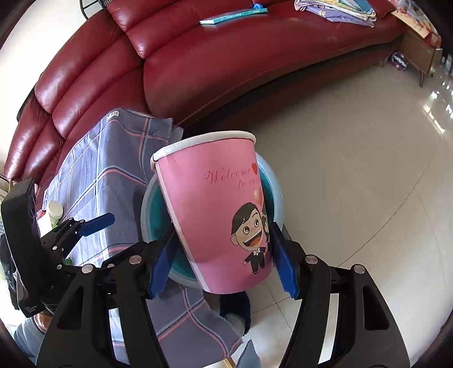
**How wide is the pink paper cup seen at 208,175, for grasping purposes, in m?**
0.05m

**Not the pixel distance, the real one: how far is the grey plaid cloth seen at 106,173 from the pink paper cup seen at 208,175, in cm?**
29cm

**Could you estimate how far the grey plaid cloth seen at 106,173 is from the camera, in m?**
0.28m

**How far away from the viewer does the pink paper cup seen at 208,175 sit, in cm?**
8cm

